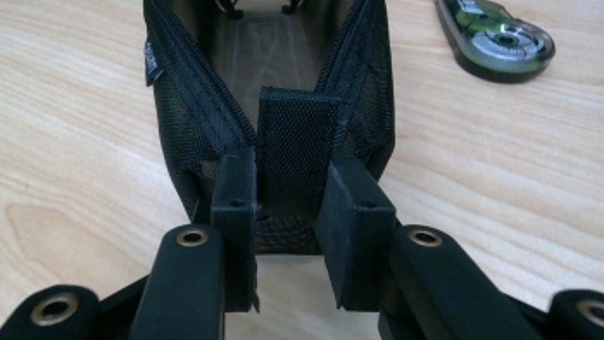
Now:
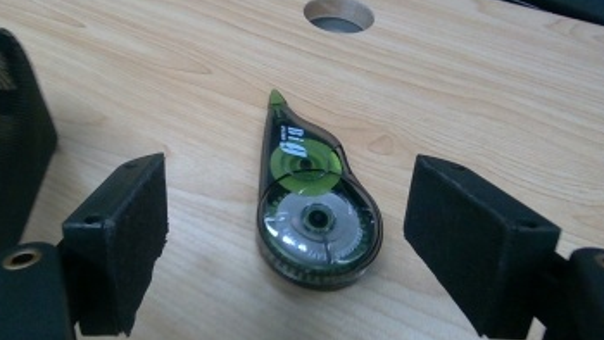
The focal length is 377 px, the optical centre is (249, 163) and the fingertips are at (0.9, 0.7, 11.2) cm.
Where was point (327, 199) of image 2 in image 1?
[508, 30]
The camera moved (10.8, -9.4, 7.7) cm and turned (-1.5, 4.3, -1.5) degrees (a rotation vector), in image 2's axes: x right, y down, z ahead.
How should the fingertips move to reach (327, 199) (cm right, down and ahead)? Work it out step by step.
Match in image 1: (508, 30)
Lens distortion: small
Corrected for the turn = (508, 30) rotated by (1.5, -4.3, 1.5) degrees = (474, 32)
Shift in y = 32 − 199 = -167 px
Pixels from centre = 32 − 163 = -131 px
Depth = (focal length × move down − pixels from centre × move ahead) ÷ shift = (377 × (-9.4) − (-131) × 7.7) ÷ (-167) = (-3543.8 − (-1008.7)) ÷ (-167) = -2535.1 ÷ (-167) = 15.2 cm
Right of the camera = (x − centre x) × depth ÷ focal length = (327 − 249) × 15.2 ÷ 377 = 3.1 cm
Down from the camera = (y − centre y) × depth ÷ focal length = (199 − 163) × 15.2 ÷ 377 = 1.5 cm
From the fingertips = (right, down, depth) − fingertips = (3.1, 1.5, 15.2) − (0.9, 0.7, 11.2) = (2.2, 0.8, 4.0) cm
Would the fingertips close on that exact spot? no
